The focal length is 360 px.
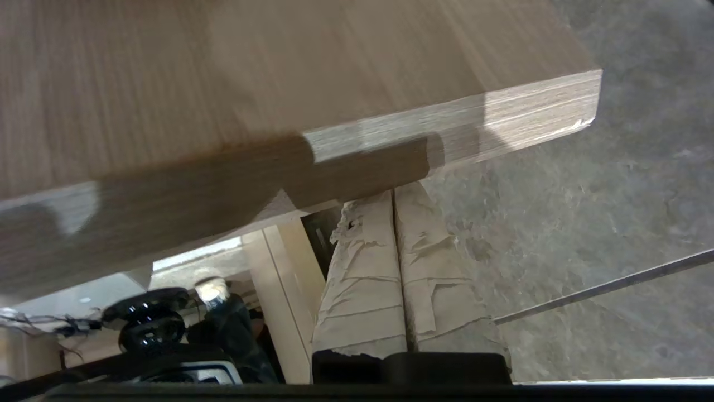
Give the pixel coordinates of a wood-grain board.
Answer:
(279,84)

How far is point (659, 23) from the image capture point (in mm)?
172

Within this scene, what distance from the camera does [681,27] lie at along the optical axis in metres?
0.165

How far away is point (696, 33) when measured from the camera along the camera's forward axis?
161mm

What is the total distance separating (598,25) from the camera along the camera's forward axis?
0.198 metres

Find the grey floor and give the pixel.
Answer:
[585, 234]
